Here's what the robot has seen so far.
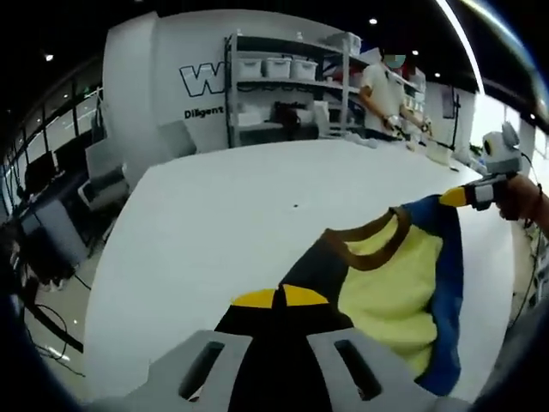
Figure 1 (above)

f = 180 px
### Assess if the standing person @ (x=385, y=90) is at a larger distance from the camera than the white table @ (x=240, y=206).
Yes

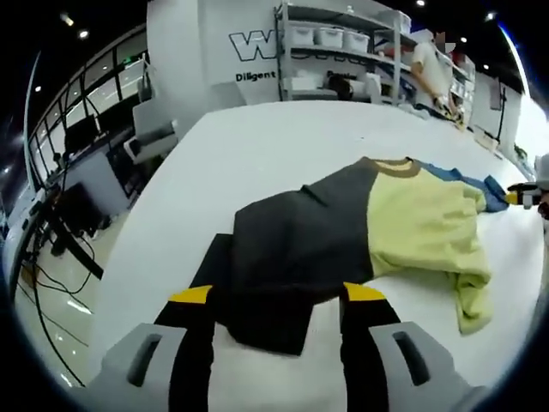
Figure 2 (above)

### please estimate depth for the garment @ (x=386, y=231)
About 15.9 cm

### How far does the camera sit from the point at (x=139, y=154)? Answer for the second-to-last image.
About 165.0 cm

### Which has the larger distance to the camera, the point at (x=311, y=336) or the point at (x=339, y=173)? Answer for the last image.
The point at (x=339, y=173)

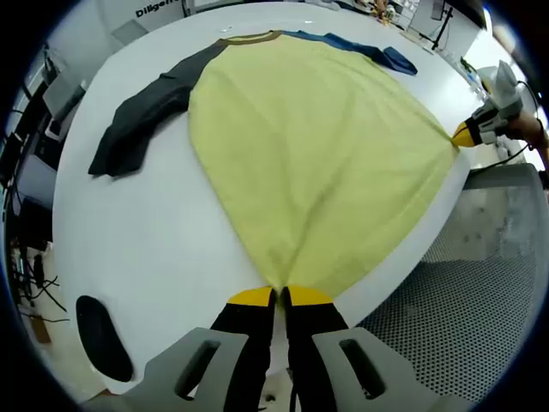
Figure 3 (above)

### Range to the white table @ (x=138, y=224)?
About 12.9 cm

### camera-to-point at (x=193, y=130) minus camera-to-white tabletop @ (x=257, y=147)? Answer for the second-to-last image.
About 19.3 cm

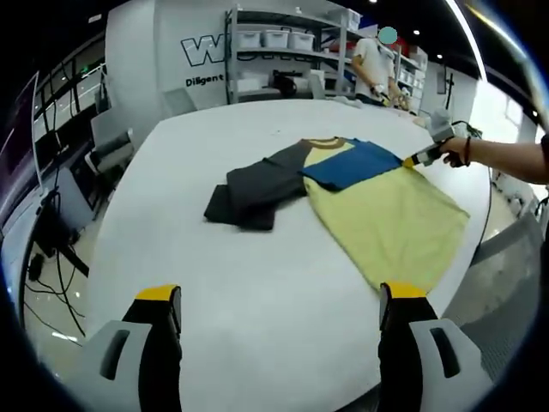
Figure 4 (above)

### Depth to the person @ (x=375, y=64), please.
About 105.6 cm

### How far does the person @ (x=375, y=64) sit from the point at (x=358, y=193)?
About 159.0 cm

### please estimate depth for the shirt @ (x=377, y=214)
About 26.3 cm

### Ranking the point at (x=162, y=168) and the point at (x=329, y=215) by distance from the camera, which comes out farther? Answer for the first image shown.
The point at (x=162, y=168)

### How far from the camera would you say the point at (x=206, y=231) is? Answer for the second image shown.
About 19.7 cm

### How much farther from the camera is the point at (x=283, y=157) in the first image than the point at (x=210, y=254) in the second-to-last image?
60.5 cm

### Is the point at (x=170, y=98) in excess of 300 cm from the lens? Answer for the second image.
No

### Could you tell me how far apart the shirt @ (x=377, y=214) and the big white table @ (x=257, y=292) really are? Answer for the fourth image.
About 21.6 cm

